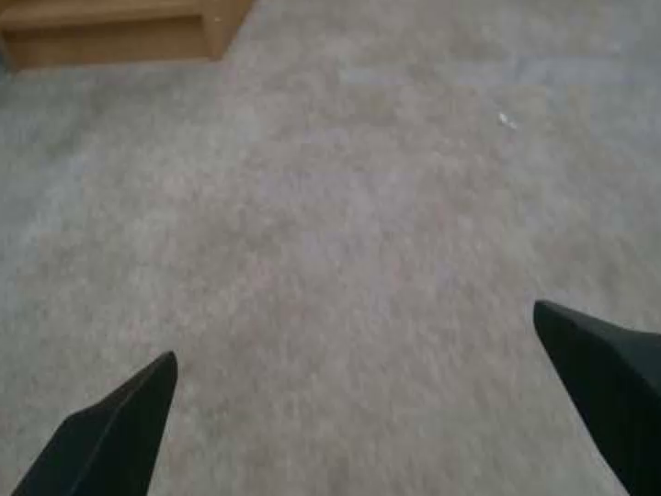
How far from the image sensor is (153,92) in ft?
2.133

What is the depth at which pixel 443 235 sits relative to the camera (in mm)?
413

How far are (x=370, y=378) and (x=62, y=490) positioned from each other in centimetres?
26.8

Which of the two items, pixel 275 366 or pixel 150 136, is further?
pixel 150 136

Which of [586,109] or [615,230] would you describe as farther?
[586,109]

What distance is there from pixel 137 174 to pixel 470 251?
0.379 m

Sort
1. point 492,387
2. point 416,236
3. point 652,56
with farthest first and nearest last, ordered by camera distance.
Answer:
point 652,56
point 416,236
point 492,387

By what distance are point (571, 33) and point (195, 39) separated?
533 mm

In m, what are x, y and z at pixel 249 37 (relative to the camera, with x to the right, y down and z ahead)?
(-0.129, -0.251, 0.724)

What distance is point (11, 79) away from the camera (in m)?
0.740

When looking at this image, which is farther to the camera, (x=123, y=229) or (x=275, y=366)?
(x=123, y=229)

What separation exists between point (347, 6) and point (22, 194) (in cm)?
51.4

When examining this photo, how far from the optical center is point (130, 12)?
2.226 feet

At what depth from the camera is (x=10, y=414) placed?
1.142 feet

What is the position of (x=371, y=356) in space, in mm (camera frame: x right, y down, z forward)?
(31, 62, 343)

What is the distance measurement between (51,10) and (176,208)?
44.1 centimetres

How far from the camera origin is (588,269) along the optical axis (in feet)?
1.215

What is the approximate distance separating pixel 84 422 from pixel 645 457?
114 mm

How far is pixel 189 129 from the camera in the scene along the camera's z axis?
1.890 ft

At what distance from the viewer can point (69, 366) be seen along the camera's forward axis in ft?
1.214

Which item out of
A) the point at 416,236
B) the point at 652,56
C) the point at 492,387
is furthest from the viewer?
the point at 652,56

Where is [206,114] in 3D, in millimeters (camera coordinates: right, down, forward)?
(-162, -131, 593)

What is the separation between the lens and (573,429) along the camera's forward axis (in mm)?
292
